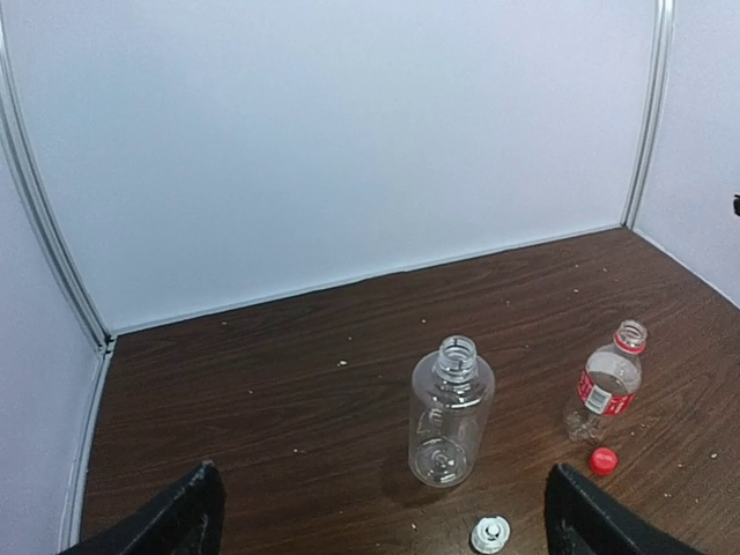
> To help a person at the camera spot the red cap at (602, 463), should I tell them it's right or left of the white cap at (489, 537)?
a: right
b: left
a
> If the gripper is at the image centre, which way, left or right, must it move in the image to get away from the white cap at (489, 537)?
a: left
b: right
a
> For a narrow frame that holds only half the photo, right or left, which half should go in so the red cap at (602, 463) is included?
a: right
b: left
a
